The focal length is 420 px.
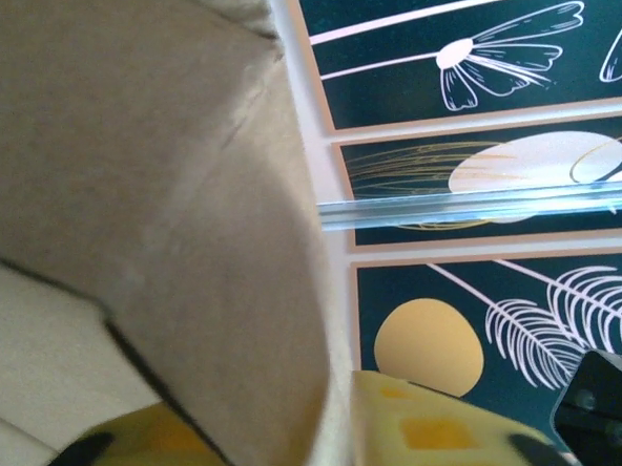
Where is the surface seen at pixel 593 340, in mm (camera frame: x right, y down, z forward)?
(457, 175, 674)

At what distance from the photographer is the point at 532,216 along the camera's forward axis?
0.747 meters

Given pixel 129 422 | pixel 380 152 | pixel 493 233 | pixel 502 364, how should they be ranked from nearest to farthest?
pixel 129 422 → pixel 380 152 → pixel 502 364 → pixel 493 233

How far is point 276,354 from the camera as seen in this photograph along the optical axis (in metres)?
0.079

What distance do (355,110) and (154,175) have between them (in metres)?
0.463

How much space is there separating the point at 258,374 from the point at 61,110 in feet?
0.182

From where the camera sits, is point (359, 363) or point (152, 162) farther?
point (359, 363)

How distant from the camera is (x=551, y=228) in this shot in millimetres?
735

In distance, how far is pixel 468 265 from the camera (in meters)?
0.748

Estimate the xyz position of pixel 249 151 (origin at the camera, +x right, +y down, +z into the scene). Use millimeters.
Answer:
(-12, -16, 80)

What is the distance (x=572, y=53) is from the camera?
41.2 centimetres

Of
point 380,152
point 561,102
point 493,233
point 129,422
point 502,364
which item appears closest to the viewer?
point 129,422

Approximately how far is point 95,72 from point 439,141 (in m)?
0.556

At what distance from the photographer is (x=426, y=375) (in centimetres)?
71.0

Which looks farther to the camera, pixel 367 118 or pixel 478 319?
pixel 478 319

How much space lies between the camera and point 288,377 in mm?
81

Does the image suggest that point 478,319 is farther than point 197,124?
Yes

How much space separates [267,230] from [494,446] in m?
0.053

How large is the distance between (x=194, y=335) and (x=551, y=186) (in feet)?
2.594

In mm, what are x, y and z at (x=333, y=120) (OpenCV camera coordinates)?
(28, -141, 520)

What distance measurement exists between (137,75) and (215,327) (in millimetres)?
46

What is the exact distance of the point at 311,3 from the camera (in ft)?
1.147

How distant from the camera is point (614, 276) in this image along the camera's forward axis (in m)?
0.692
